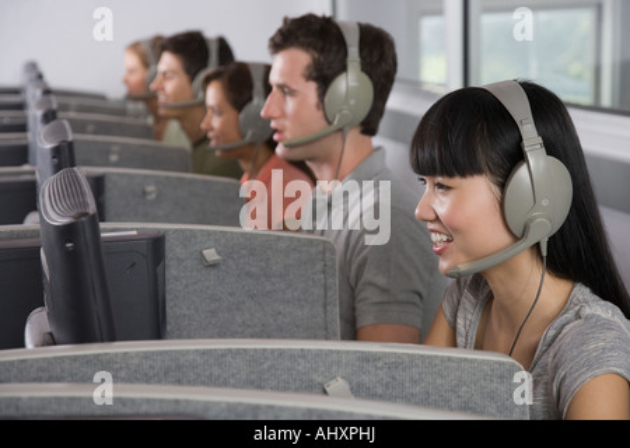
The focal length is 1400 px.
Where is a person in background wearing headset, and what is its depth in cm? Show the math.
Pixel: (346, 157)
Edges: (307, 14), (405, 342)
Span in pixels = √((405 - 307)² + (342 - 14)²) = 342 px
Real span ≈ 65.9 cm
Distance = focal length · real span / span in pixels = 1400 · 65.9 / 342 = 269.8 cm
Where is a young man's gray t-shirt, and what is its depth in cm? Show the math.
Pixel: (381, 251)
Edges: (359, 165), (399, 324)
Span in pixels = √((399 - 359)² + (324 - 165)²) = 164 px
Real span ≈ 28.7 cm
Distance = focal length · real span / span in pixels = 1400 · 28.7 / 164 = 245.0 cm
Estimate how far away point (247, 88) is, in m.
3.277
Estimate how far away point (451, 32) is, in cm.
343.9
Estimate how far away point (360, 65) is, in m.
2.688
